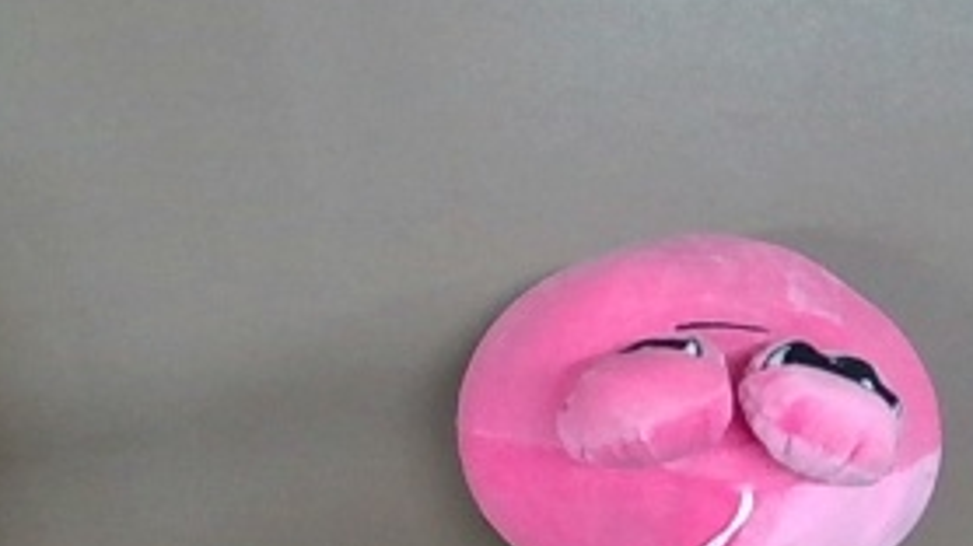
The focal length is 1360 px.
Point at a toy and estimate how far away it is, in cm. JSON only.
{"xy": [694, 421], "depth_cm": 41.7}
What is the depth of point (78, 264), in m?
0.595
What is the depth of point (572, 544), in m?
0.498
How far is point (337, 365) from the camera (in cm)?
60.3
